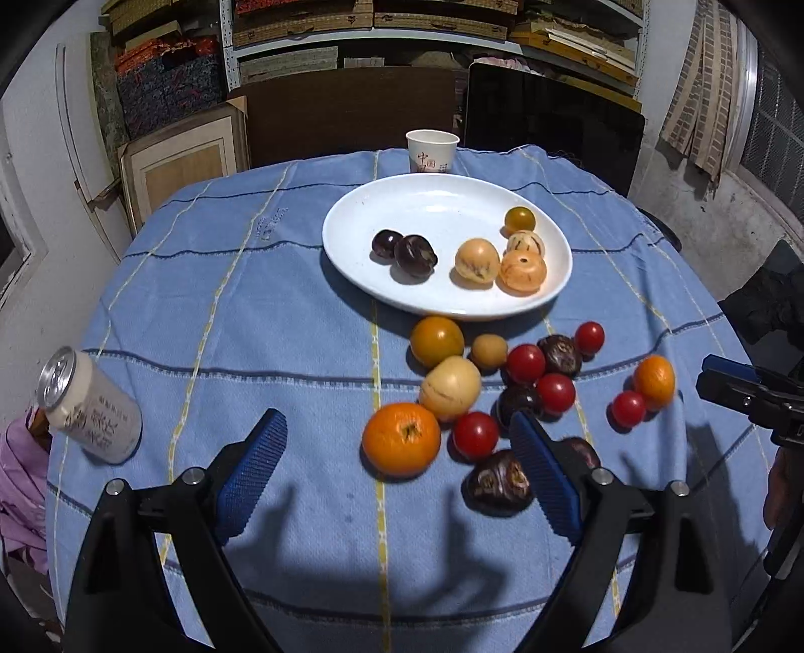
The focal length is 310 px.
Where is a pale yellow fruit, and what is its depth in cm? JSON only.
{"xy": [450, 389], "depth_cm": 17.7}
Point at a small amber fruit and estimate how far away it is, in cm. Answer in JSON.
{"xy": [523, 270], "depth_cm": 25.0}
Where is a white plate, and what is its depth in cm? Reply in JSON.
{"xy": [450, 209], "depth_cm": 36.4}
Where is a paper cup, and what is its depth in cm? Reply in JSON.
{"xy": [431, 148], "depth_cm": 34.3}
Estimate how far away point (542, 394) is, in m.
0.19
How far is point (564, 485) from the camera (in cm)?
6.7
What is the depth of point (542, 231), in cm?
31.5
